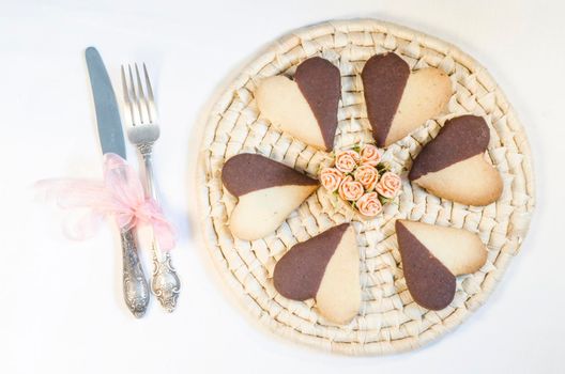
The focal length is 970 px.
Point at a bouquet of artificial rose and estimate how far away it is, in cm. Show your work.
Position in the image: (362, 180)
Edges: (334, 164), (395, 197)
Apparent size = sqrt((395 - 334)^2 + (197 - 164)^2) = 69 px
Real size ≈ 5.7 cm
Depth = focal length * real size / apparent size = 970 * 5.7 / 69 = 80.1 cm
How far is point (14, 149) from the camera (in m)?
0.816
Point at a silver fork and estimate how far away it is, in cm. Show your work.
Position in the image: (143, 144)
Edges: (135, 65), (169, 311)
Apparent size = sqrt((169 - 135)^2 + (311 - 65)^2) = 248 px
Real size ≈ 20.9 cm
Depth = focal length * real size / apparent size = 970 * 20.9 / 248 = 81.7 cm
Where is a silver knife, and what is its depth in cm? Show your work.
Position in the image: (117, 147)
Edges: (93, 47), (140, 316)
Apparent size = sqrt((140 - 93)^2 + (316 - 47)^2) = 273 px
Real size ≈ 22.9 cm
Depth = focal length * real size / apparent size = 970 * 22.9 / 273 = 81.4 cm
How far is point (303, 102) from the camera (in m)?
0.809
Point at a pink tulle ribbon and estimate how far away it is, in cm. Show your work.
Position in the image: (108, 202)
Edges: (35, 184), (171, 224)
Apparent size = sqrt((171 - 35)^2 + (224 - 184)^2) = 142 px
Real size ≈ 11.7 cm
Depth = focal length * real size / apparent size = 970 * 11.7 / 142 = 79.9 cm
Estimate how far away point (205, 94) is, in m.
0.833
